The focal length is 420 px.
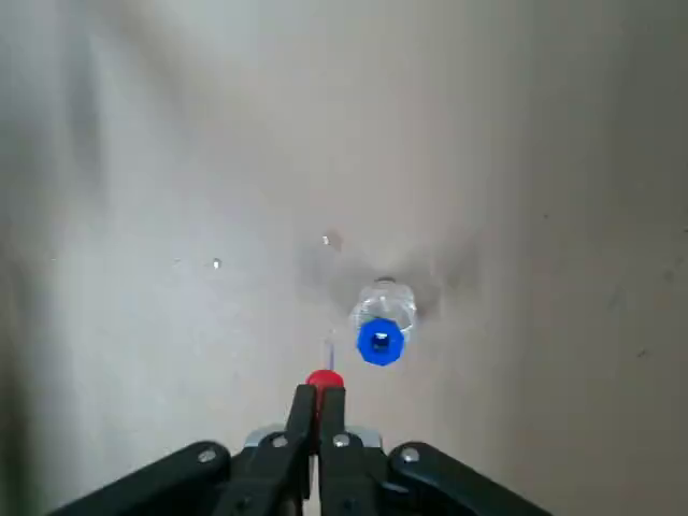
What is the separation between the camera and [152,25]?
40.7cm

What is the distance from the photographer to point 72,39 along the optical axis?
42.2 cm

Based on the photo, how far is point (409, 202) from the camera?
39.3cm

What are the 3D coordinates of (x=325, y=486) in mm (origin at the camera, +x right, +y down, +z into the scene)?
(-4, 46, 84)

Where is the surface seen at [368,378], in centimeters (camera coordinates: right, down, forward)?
(2.3, 12.2, 42.6)

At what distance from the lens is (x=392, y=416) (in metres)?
0.428

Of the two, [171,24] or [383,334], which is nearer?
[383,334]

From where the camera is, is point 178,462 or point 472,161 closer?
point 178,462

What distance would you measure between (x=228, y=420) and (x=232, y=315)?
12.2cm

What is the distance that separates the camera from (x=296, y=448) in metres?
0.108

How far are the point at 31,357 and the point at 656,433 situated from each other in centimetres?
67.2

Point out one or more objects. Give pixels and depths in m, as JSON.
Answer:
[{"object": "blue neck collar", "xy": [377, 341], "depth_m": 0.321}, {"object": "red bulb", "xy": [323, 377], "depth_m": 0.155}]

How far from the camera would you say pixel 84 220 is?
449 mm

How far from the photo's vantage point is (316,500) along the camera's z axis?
0.449 metres

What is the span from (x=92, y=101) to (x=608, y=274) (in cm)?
53.5

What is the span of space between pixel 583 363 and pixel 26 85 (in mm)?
631

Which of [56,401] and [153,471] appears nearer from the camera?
[153,471]

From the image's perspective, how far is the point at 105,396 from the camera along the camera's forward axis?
1.569 feet
